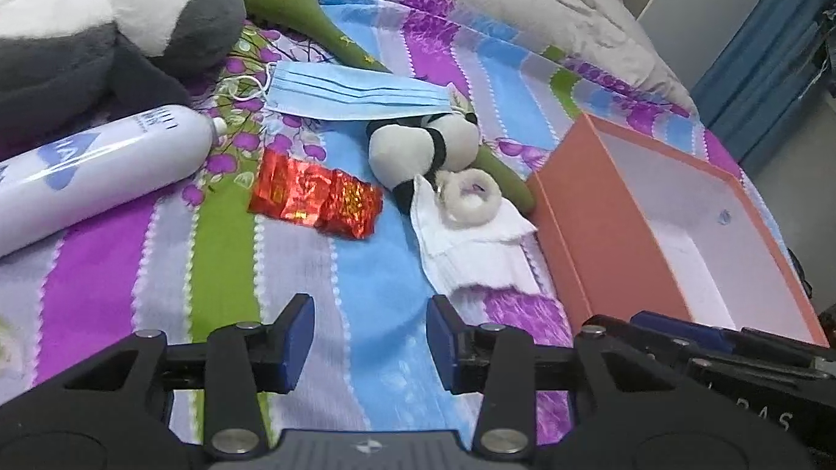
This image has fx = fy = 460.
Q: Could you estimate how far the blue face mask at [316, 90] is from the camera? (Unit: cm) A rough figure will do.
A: The blue face mask at [316, 90] sits about 44 cm away.
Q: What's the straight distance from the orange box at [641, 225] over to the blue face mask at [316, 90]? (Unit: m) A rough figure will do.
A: Around 0.32 m, point to point.
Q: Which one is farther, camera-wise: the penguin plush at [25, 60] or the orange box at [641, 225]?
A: I'd go with the orange box.
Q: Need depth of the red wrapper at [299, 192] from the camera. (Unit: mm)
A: 363 mm.
